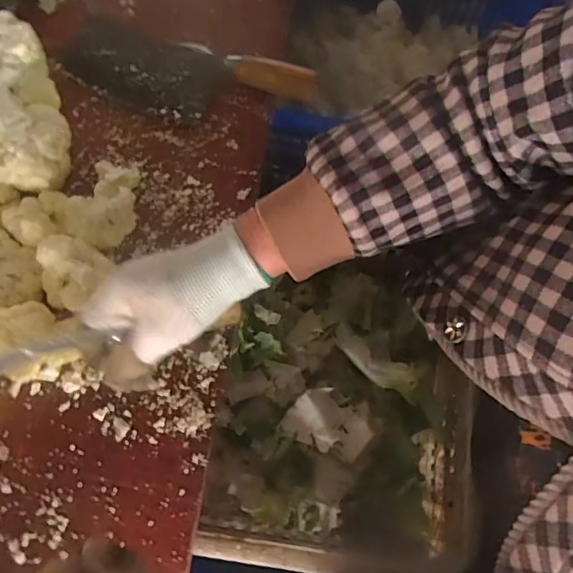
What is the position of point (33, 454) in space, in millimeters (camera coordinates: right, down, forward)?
(-214, 142, 420)

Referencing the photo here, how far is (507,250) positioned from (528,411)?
0.304 feet

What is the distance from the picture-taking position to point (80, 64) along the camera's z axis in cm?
53.2

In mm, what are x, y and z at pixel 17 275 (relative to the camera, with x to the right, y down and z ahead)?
(-237, -10, 436)

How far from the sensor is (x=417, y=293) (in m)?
0.34

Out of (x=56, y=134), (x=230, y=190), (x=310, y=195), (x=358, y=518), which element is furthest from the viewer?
(x=358, y=518)

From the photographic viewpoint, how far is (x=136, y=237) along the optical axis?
18.79 inches

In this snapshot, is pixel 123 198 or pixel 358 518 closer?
pixel 123 198

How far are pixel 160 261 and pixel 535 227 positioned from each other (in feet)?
0.76

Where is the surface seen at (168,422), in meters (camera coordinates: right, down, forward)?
(-0.101, 0.117, 0.427)

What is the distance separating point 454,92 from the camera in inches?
11.66

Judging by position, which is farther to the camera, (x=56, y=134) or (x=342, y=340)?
(x=342, y=340)

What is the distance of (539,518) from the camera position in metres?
0.24

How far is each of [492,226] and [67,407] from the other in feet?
1.22

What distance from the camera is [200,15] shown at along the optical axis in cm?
57.3

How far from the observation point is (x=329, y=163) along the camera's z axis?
0.32 m

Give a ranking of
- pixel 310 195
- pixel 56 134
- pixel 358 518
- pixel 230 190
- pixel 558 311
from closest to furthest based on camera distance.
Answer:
pixel 558 311 < pixel 310 195 < pixel 56 134 < pixel 230 190 < pixel 358 518

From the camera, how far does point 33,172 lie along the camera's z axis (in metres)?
0.43

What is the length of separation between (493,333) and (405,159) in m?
0.12

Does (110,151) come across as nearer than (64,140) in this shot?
No

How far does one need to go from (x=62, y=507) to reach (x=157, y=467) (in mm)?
81

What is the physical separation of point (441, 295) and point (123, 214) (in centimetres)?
29.5

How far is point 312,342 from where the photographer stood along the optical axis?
56.6cm
